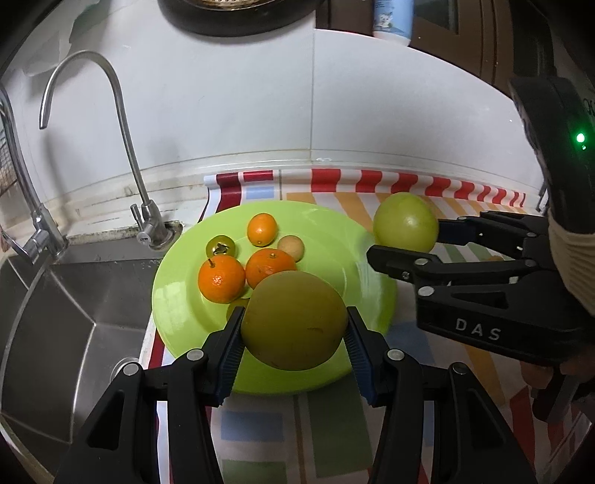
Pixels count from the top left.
The Euclidean distance from the surface at x=308, y=393 to the surface at x=226, y=154 measures 12.3 in.
Given the surface at x=332, y=82 and the surface at x=226, y=154, the farther one from the lens is the surface at x=226, y=154.
Comparing the surface at x=374, y=263 with the surface at x=148, y=115, the object at greater depth is the surface at x=148, y=115.
The vector from the surface at x=148, y=115 to the surface at x=180, y=183 has a length of 4.9 in.
Seen from the camera, of the surface at x=230, y=408 and the surface at x=180, y=183 the further one is the surface at x=180, y=183.
